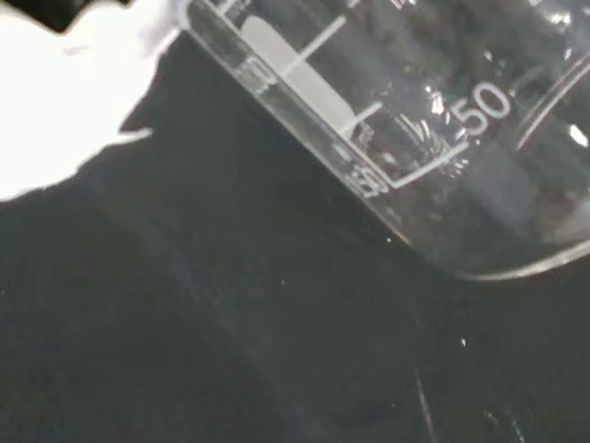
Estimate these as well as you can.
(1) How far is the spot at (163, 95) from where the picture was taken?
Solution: ~26.3 cm
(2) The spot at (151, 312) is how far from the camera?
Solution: ~25.8 cm
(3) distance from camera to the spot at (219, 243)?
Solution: ~26.7 cm
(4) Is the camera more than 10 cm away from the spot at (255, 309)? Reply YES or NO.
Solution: YES
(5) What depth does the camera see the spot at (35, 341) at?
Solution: ~24.6 cm
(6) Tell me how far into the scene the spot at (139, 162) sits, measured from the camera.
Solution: ~26.0 cm
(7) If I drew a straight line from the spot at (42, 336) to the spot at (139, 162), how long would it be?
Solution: ~5.2 cm
